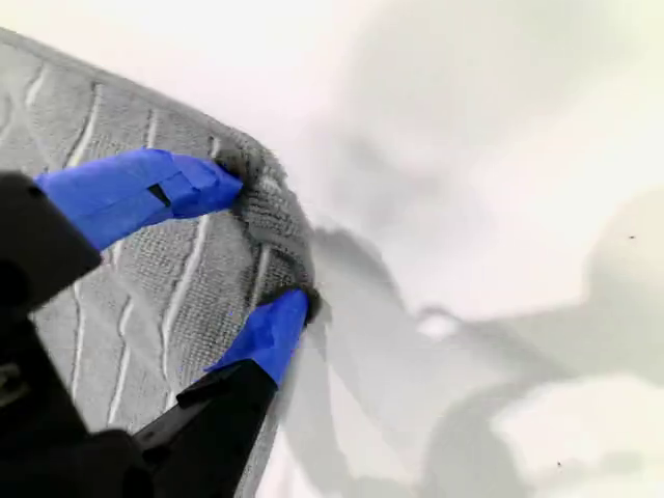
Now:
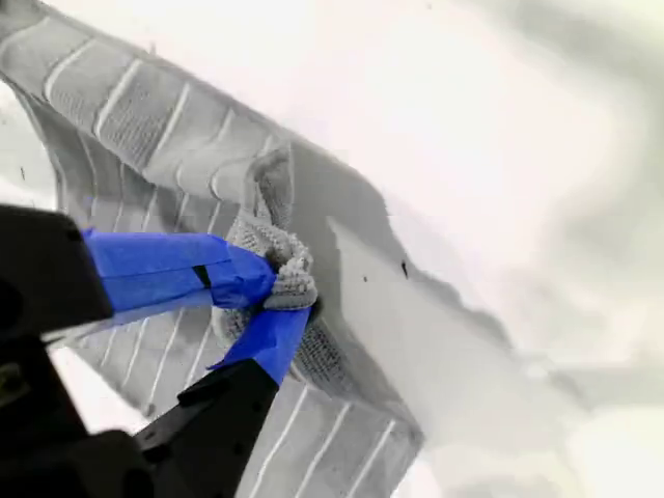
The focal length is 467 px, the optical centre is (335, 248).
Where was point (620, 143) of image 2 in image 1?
out of view
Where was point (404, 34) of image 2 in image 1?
out of view
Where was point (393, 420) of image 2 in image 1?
hidden
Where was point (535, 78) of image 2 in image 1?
out of view
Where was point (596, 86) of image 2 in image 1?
out of view
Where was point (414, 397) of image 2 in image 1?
hidden
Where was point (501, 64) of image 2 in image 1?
out of view
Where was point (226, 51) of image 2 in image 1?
out of view
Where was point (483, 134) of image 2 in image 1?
out of view
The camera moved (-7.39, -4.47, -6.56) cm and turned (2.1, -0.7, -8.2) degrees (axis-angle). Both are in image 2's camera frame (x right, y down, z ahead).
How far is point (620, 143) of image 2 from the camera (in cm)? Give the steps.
In image 1: out of view, so can't triangulate
Depth by eye ~ 18.3 cm
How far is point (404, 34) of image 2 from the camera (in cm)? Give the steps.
In image 1: out of view, so can't triangulate
Depth by eye ~ 21.6 cm
